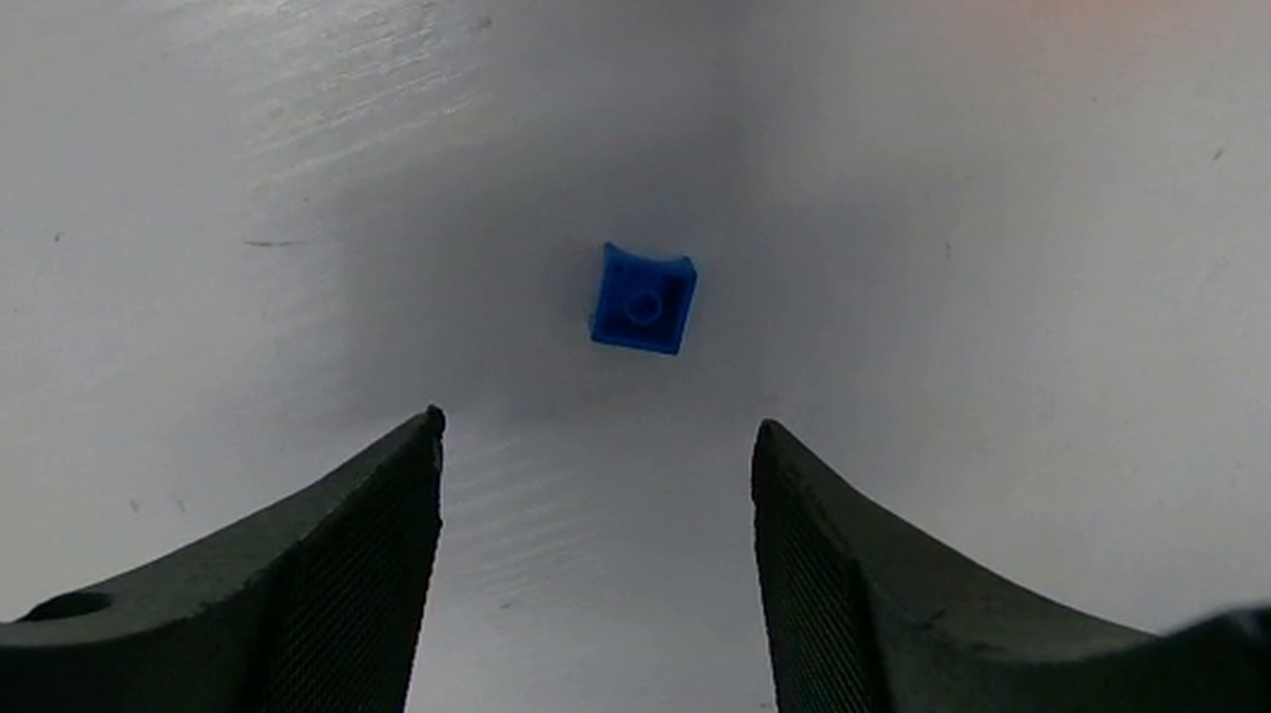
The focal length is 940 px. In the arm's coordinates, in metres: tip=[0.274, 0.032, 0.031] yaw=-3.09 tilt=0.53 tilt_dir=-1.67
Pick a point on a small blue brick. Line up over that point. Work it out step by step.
Small blue brick: pixel (647, 297)
Going straight down, the gripper lands at: (588, 368)
Gap right in the image: about 0.011 m
Gap up in the image: about 0.015 m
Image right, in the arm's axes = (cos(yaw), sin(yaw)) = (cos(-3.09), sin(-3.09)) = (-0.999, -0.052)
Image up, in the arm's axes = (-sin(yaw), cos(yaw)) = (0.052, -0.999)
Move = gap right * image right + gap up * image up = 0.011 * (-0.999, -0.052) + 0.015 * (0.052, -0.999) = (-0.010, -0.016) m
Goal = tip + move = (0.274, 0.032) + (-0.010, -0.016) = (0.264, 0.016) m
Length of the move = sqrt((-0.010)^2 + (-0.016)^2) = 0.019 m
Lined up already (within 0.02 m)? 0.019 < 0.02, so yes
